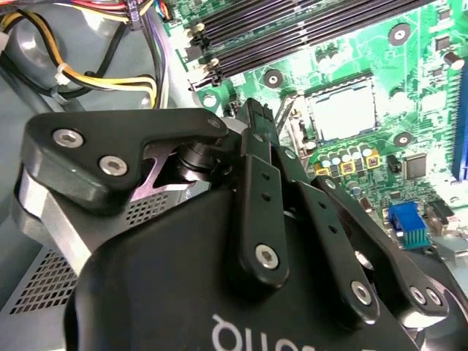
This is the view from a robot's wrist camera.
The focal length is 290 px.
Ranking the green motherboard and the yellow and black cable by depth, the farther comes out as the green motherboard.
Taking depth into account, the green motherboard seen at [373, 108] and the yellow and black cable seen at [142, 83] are 0.144 meters apart.
